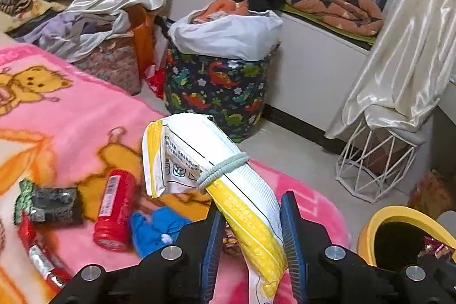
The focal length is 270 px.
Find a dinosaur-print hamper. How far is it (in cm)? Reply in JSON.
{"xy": [227, 89], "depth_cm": 113.0}
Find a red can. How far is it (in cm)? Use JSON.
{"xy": [111, 228], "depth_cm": 21.1}
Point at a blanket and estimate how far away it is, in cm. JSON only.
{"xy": [345, 9], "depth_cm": 122.2}
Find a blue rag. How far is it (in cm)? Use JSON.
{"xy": [167, 220], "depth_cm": 24.3}
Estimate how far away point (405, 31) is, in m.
1.044
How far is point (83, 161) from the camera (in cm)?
27.6
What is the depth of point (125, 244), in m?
0.214
